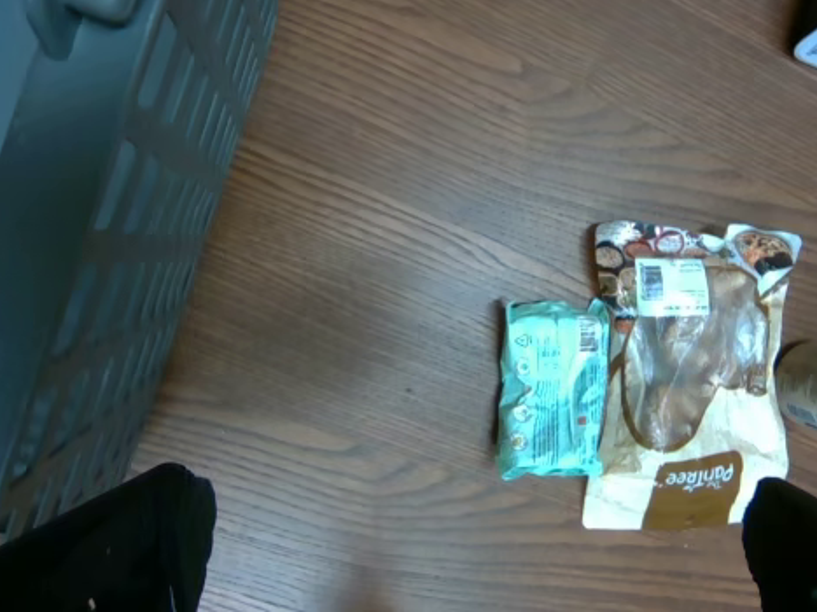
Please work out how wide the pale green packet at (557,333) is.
~7.0 centimeters

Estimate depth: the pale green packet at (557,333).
~38.1 centimeters

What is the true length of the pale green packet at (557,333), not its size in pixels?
~11.4 centimeters

